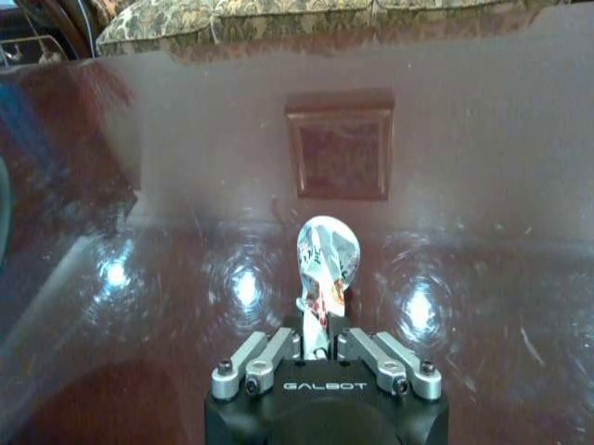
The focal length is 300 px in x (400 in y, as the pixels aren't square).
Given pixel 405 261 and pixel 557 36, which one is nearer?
pixel 405 261

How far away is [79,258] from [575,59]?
2.454 ft

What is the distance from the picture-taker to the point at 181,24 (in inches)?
43.09

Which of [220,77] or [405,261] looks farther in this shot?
[220,77]

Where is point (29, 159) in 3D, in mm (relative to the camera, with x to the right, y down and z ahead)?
(-499, -91, 556)

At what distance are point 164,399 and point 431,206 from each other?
12.30 inches

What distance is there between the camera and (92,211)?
17.21 inches

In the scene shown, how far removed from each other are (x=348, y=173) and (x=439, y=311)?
17.9cm

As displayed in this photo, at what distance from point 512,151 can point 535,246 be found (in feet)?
0.395

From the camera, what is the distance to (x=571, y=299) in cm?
26.2

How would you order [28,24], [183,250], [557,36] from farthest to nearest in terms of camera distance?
[28,24]
[557,36]
[183,250]

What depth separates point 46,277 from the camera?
0.376 metres

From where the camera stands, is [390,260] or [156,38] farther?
[156,38]

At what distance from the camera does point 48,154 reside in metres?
0.556

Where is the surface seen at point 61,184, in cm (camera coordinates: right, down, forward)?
(-39.0, -5.1, 49.3)

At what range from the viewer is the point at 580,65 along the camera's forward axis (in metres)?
0.454

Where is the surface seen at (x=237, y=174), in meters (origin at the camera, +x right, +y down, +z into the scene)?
(-0.089, -0.055, 0.436)

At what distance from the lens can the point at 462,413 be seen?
0.225 m

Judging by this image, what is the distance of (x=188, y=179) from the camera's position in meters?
0.447

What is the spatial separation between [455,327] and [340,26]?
0.887 meters

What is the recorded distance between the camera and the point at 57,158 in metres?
0.542

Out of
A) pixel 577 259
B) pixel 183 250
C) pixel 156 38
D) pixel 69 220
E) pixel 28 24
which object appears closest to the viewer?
pixel 577 259

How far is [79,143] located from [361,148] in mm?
519
